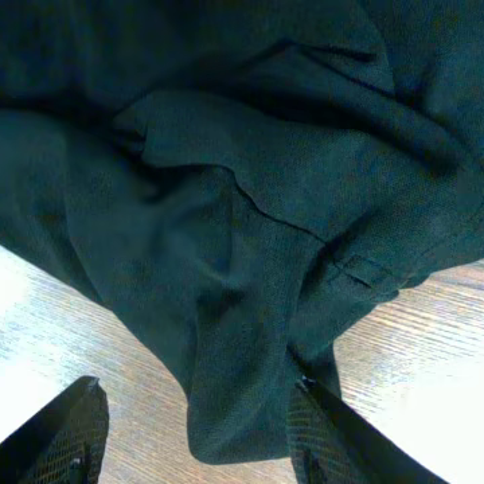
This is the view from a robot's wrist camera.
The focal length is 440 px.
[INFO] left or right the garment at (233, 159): right
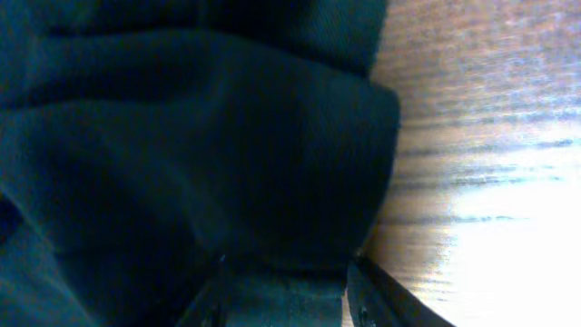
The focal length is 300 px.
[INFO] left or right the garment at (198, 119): left
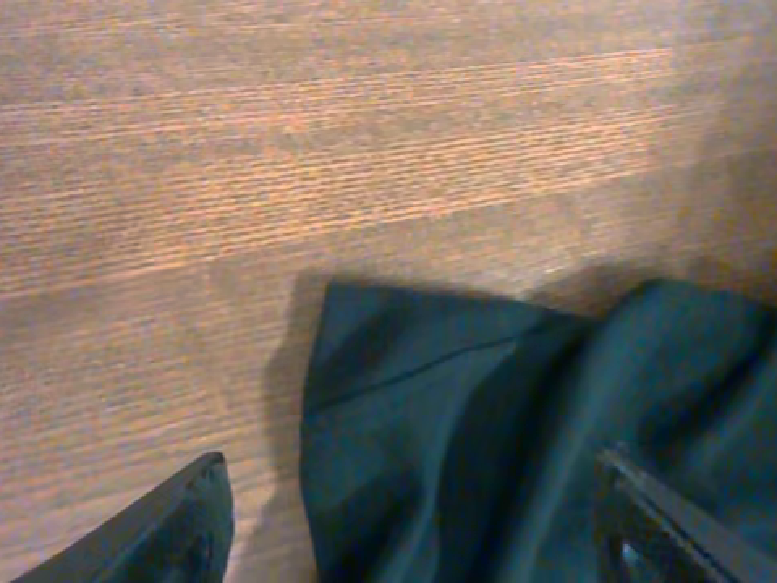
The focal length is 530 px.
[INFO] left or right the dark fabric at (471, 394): right
